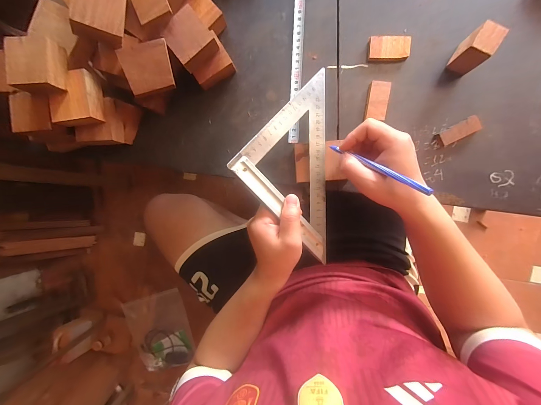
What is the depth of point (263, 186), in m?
0.341
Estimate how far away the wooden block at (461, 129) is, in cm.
35.5
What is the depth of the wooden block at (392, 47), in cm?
36.0
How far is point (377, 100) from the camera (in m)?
0.358
